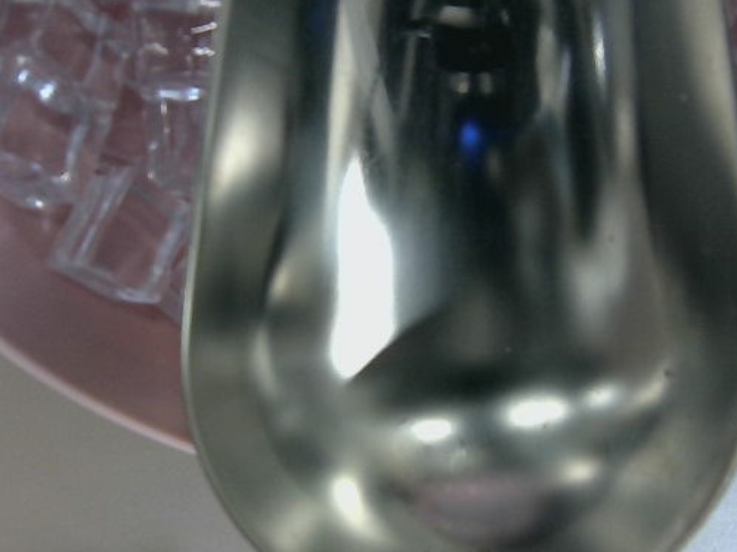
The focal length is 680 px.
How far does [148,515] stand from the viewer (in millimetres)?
337

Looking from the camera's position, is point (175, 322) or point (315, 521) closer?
point (315, 521)

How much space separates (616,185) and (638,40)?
26 mm

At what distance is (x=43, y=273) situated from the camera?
15.2 cm

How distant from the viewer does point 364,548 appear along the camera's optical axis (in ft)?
0.430

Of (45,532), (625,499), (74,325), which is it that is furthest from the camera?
(45,532)

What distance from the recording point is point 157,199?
15.4cm

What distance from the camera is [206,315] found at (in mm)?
123

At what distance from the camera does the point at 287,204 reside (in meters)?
0.129

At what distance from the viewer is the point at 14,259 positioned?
5.81 inches

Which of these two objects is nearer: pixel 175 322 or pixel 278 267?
pixel 278 267

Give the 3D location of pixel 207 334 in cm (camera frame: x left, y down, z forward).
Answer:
(2.9, 1.0, 12.3)

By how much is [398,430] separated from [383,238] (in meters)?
0.039

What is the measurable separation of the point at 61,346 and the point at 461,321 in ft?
0.280

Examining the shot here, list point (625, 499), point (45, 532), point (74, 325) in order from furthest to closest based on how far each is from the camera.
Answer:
point (45, 532)
point (74, 325)
point (625, 499)

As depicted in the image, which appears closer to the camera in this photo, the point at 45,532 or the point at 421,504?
the point at 421,504

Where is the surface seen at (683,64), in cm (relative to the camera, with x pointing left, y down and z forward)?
(-5.5, -3.7, 11.9)

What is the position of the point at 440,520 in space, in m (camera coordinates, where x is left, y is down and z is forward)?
(-0.014, 0.048, 0.132)

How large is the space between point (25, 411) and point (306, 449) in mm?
213

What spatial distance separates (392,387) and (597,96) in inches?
2.70

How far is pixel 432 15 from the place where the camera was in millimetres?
127

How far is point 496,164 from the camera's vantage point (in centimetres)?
13.6

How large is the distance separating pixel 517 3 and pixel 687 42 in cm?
3.1
